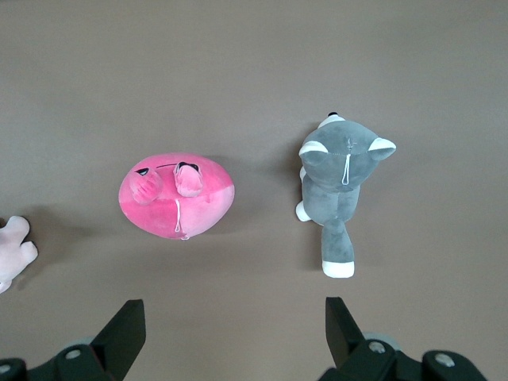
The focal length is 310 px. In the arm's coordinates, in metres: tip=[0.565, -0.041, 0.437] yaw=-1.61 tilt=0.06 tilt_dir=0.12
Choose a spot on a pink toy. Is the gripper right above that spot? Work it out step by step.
Pink toy: at (175, 194)
Where the gripper would land: (250, 208)
Gap right in the picture ~ -0.105 m
Gap up in the picture ~ 0.039 m
Picture right, in the arm's axes = (cos(yaw), sin(yaw)) = (cos(-1.61), sin(-1.61)) = (-0.039, -0.999)
Picture up, in the arm's axes = (-sin(yaw), cos(yaw)) = (0.999, -0.039)
Move = gap right * picture right + gap up * picture up = -0.105 * (-0.039, -0.999) + 0.039 * (0.999, -0.039) = (0.043, 0.103) m
New position = tip + move = (0.565, -0.041) + (0.043, 0.103) = (0.608, 0.062) m
Distance to move = sqrt(0.043**2 + 0.103**2) = 0.112 m
Lined up (within 0.02 m)? 0.112 >= 0.02, so no
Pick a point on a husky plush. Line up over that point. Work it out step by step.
Husky plush: at (341, 152)
Where the gripper would land: (250, 208)
Gap right in the picture ~ 0.135 m
Gap up in the picture ~ 0.097 m
Picture right, in the arm's axes = (cos(yaw), sin(yaw)) = (cos(-1.61), sin(-1.61)) = (-0.039, -0.999)
Picture up, in the arm's axes = (-sin(yaw), cos(yaw)) = (0.999, -0.039)
Move = gap right * picture right + gap up * picture up = 0.135 * (-0.039, -0.999) + 0.097 * (0.999, -0.039) = (0.092, -0.139) m
New position = tip + move = (0.565, -0.041) + (0.092, -0.139) = (0.657, -0.180) m
Distance to move = sqrt(0.092**2 + (-0.139)**2) = 0.167 m
Lined up already (within 0.02 m)? 0.167 >= 0.02, so no
